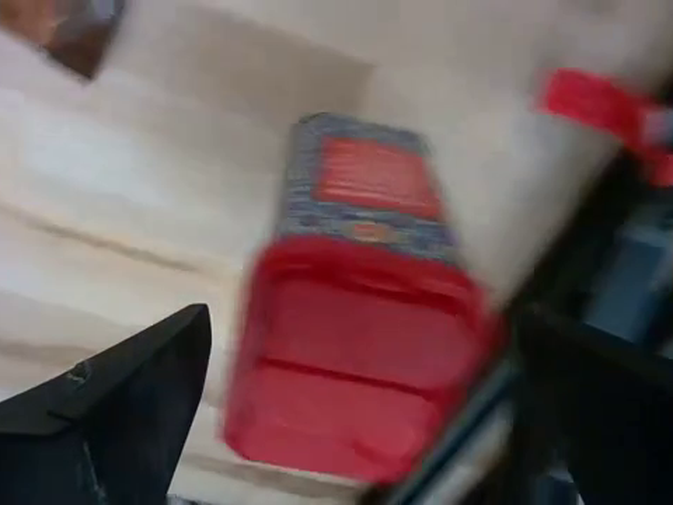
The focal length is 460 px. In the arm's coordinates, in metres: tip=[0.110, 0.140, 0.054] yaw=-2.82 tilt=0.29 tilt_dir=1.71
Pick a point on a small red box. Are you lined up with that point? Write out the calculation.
Small red box: pixel (361, 330)
Spot straight below the gripper: (374, 327)
Gap right in the image ≈ -0.004 m
Gap up in the image ≈ 0.017 m
Image right, in the arm's axes = (cos(yaw), sin(yaw)) = (cos(-2.82), sin(-2.82)) = (-0.949, -0.316)
Image up, in the arm's axes = (-sin(yaw), cos(yaw)) = (0.316, -0.949)
Move = gap right * image right + gap up * image up = -0.004 * (-0.949, -0.316) + 0.017 * (0.316, -0.949) = (0.009, -0.015) m
New position = tip + move = (0.110, 0.140) + (0.009, -0.015) = (0.119, 0.125) m
Distance to move = sqrt(0.009^2 + (-0.015)^2) = 0.017 m
Lined up (within 0.02 m)? 0.017 < 0.02, so yes
